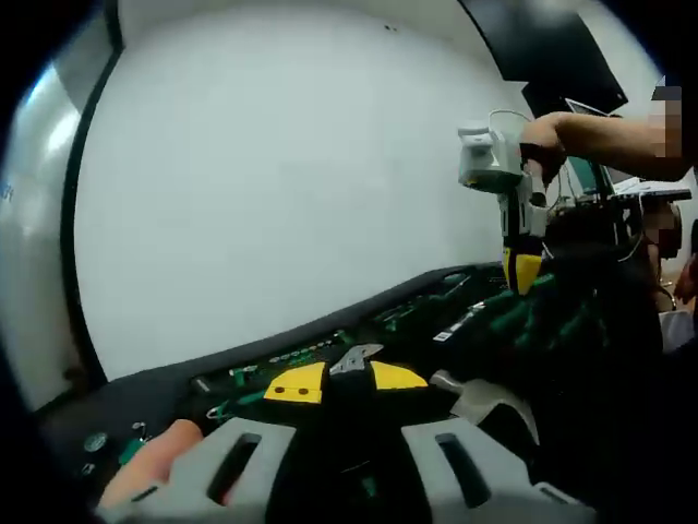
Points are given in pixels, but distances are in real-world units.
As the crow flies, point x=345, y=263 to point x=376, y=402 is 61.7 cm.
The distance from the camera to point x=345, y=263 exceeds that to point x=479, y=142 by 49.5 cm.
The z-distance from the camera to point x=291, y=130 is 64.3 cm.
